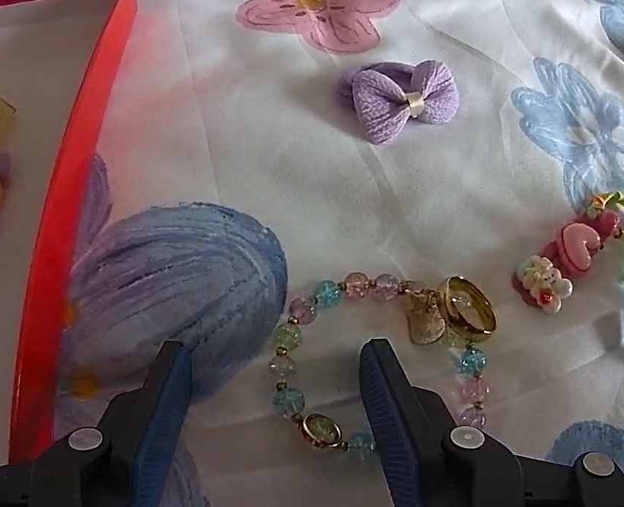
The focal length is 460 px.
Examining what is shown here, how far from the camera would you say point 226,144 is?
0.16 metres

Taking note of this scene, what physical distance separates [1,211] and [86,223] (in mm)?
35

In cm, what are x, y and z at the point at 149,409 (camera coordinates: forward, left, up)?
(8.6, 3.3, -3.2)

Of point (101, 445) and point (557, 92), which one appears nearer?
point (101, 445)

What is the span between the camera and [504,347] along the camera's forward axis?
0.13 metres

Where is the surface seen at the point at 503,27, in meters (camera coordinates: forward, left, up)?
(0.219, -0.111, 0.125)

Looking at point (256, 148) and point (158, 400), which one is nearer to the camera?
point (158, 400)

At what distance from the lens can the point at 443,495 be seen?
69 millimetres

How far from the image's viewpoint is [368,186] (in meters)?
0.16

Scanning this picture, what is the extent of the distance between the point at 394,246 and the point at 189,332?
71 millimetres

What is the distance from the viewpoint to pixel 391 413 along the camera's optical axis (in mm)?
91

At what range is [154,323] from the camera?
0.409ft

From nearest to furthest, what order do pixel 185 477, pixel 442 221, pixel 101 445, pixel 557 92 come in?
1. pixel 101 445
2. pixel 185 477
3. pixel 442 221
4. pixel 557 92

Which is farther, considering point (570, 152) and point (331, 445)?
point (570, 152)

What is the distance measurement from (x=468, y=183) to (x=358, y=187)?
1.77 inches

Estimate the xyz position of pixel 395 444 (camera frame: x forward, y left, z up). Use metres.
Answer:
(0.087, -0.018, -0.039)

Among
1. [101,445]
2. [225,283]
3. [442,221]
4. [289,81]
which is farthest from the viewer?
[289,81]

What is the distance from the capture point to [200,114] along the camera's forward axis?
0.17 meters

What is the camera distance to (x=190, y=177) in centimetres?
15.1

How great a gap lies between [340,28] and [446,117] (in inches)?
2.78

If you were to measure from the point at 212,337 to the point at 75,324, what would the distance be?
0.04m

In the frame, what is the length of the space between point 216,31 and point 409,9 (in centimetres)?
10.2

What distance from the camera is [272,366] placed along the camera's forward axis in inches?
4.83
